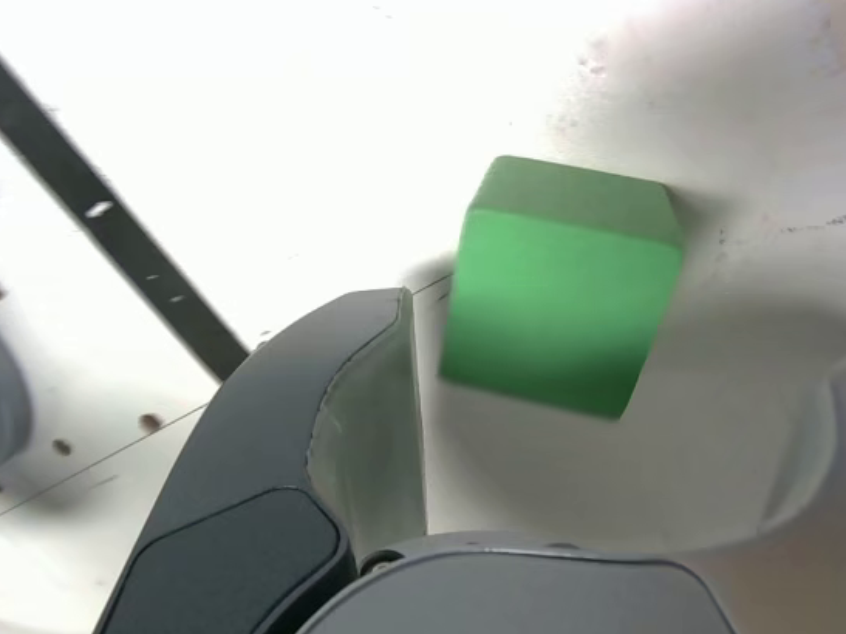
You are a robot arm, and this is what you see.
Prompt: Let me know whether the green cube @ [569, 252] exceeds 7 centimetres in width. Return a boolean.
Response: false

